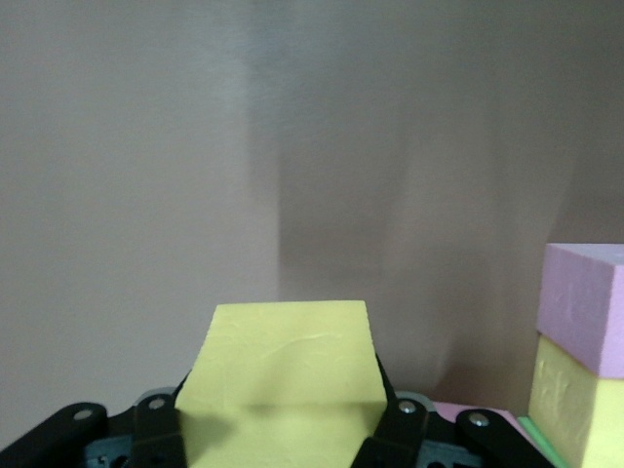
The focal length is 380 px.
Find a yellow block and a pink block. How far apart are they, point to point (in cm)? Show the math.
Yellow block: pixel (283, 390), depth ≈ 11.5 cm
Pink block: pixel (581, 297), depth ≈ 20.6 cm
Difference across the image ≈ 15.7 cm
Depth difference = 20.6 − 11.5 = 9.1 cm
Straight-line distance = √(difference across the image² + depth difference²) = √(15.7² + 9.1²) = 18.1 cm
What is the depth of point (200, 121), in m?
0.23
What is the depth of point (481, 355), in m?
0.26
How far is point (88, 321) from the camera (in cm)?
25.3
